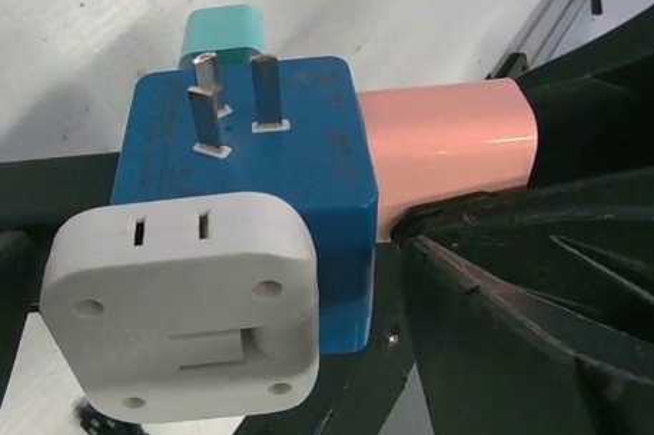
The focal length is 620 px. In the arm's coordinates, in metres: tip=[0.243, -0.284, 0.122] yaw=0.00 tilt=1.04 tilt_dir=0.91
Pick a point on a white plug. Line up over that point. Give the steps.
White plug: pixel (179, 282)
Spot straight below the gripper: (2, 192)
Error right in the picture ≈ -0.027 m (measured in the arm's xy plane; from this camera angle, the point appears right of the landing spot)
Error up in the picture ≈ 0.001 m
Picture right, in the arm's axes = (cos(yaw), sin(yaw)) = (cos(0.00), sin(0.00)) = (1.000, 0.000)
Picture up, in the arm's axes = (-sin(yaw), cos(yaw)) = (0.000, 1.000)
Move = error right * picture right + error up * picture up = -0.027 * (1.000, 0.000) + 0.001 * (0.000, 1.000) = (-0.027, 0.001) m
Target = tip + move = (0.243, -0.284) + (-0.027, 0.001) = (0.216, -0.283) m
Distance to move = sqrt((-0.027)^2 + 0.001^2) = 0.027 m
Already lined up (within 0.02 m)? 0.027 >= 0.02, so no
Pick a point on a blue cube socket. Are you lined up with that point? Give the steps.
Blue cube socket: pixel (305, 162)
Spot straight below the gripper: (2, 192)
Error right in the picture ≈ 0.009 m
Error up in the picture ≈ 0.021 m
Picture right, in the arm's axes = (cos(yaw), sin(yaw)) = (cos(0.00), sin(0.00)) = (1.000, 0.000)
Picture up, in the arm's axes = (-sin(yaw), cos(yaw)) = (0.000, 1.000)
Move = error right * picture right + error up * picture up = 0.009 * (1.000, 0.000) + 0.021 * (0.000, 1.000) = (0.009, 0.021) m
Target = tip + move = (0.243, -0.284) + (0.009, 0.021) = (0.252, -0.263) m
Distance to move = sqrt(0.009^2 + 0.021^2) = 0.023 m
Lined up (within 0.02 m)? 0.023 >= 0.02, so no
